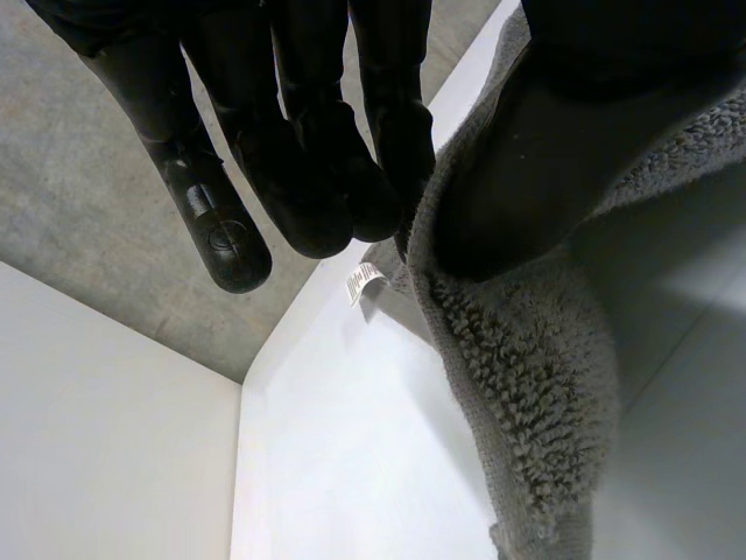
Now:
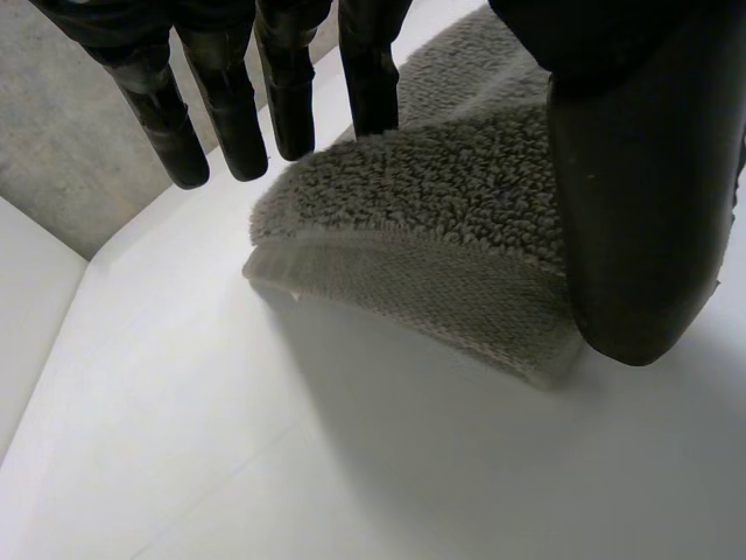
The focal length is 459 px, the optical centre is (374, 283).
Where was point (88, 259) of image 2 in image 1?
[240, 382]
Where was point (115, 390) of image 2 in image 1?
[312, 520]
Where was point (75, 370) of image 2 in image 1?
[265, 499]
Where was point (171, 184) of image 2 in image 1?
[294, 299]
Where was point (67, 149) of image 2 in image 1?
[207, 294]
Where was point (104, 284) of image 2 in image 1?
[264, 407]
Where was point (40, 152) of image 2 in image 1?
[188, 302]
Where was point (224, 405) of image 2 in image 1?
[429, 534]
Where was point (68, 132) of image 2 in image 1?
[205, 279]
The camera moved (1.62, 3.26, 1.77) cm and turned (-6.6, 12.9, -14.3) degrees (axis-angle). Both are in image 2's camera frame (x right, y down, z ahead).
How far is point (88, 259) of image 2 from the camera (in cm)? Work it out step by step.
Same point in image 1: (240, 382)
Lens distortion: small
Corrected for the turn = (240, 382) rotated by (6.6, -12.9, 14.3) degrees = (105, 283)
Disparity in y = 283 - 259 = 24 px
Pixels from centre = 283 - 283 = 0 px
Depth = (focal length * move down - pixels from centre * move ahead) / disparity = (459 * 3.26 - 0 * 1.77) / 24 = (1496.34 - 0) / 24 = 1496.34 / 24 = 62.3 cm
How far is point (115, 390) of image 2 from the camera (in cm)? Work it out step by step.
Same point in image 1: (312, 520)
Lens distortion: small
Corrected for the turn = (312, 520) rotated by (6.6, -12.9, 14.3) degrees = (156, 435)
Disparity in y = 435 - 390 = 45 px
Pixels from centre = 435 - 283 = 152 px
Depth = (focal length * move down - pixels from centre * move ahead) / disparity = (459 * 3.26 - 152 * 1.77) / 45 = (1496.34 - 269.04) / 45 = 1227.3 / 45 = 27.3 cm
